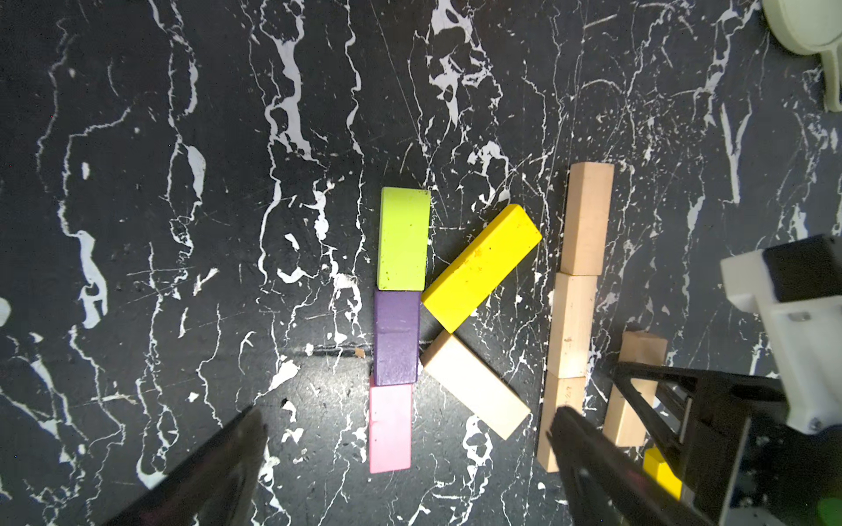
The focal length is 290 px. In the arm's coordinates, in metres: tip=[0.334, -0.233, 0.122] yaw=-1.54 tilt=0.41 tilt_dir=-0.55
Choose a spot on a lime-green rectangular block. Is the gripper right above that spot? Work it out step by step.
Lime-green rectangular block: pixel (404, 203)
Going straight down, the gripper lands at: (377, 322)
Gap right in the picture ≈ 0.018 m
Gap up in the picture ≈ 0.070 m
Picture right, in the arm's axes = (cos(yaw), sin(yaw)) = (cos(-1.54), sin(-1.54)) = (0.031, -1.000)
Picture up, in the arm's axes = (-sin(yaw), cos(yaw)) = (1.000, 0.031)
Move = gap right × picture right + gap up × picture up = 0.018 × (0.031, -1.000) + 0.070 × (1.000, 0.031) = (0.071, -0.016) m
New position = tip + move = (0.334, -0.233) + (0.071, -0.016) = (0.405, -0.249) m
Distance to move = √(0.071² + (-0.016)²) = 0.073 m
Lined up (within 0.02 m)? 0.073 ≥ 0.02, so no
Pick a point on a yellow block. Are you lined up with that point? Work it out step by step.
Yellow block: pixel (507, 239)
Going straight down, the gripper lands at: (377, 322)
Gap right in the picture ≈ 0.088 m
Gap up in the picture ≈ 0.048 m
Picture right, in the arm's axes = (cos(yaw), sin(yaw)) = (cos(-1.54), sin(-1.54)) = (0.031, -1.000)
Picture up, in the arm's axes = (-sin(yaw), cos(yaw)) = (1.000, 0.031)
Move = gap right × picture right + gap up × picture up = 0.088 × (0.031, -1.000) + 0.048 × (1.000, 0.031) = (0.051, -0.087) m
New position = tip + move = (0.334, -0.233) + (0.051, -0.087) = (0.385, -0.320) m
Distance to move = √(0.051² + (-0.087)²) = 0.101 m
Lined up (within 0.02 m)? 0.101 ≥ 0.02, so no
